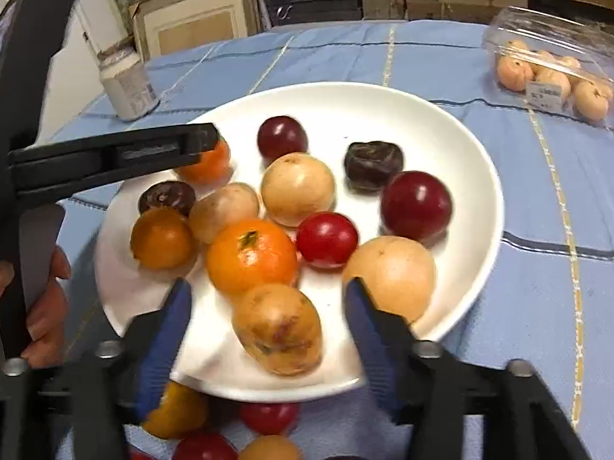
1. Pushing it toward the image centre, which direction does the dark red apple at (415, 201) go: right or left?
Left.
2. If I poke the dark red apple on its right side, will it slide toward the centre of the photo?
Yes.
